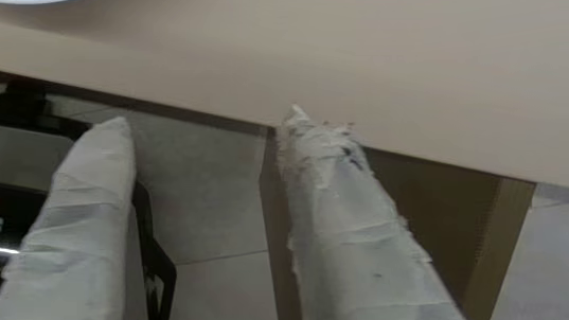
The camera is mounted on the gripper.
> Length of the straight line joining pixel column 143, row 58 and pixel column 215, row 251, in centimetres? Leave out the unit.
112.5
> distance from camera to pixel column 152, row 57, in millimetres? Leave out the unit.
236
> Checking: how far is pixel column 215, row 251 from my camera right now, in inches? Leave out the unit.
52.6
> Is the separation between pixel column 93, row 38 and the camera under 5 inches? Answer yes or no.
no
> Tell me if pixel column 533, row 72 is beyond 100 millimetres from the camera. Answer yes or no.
yes
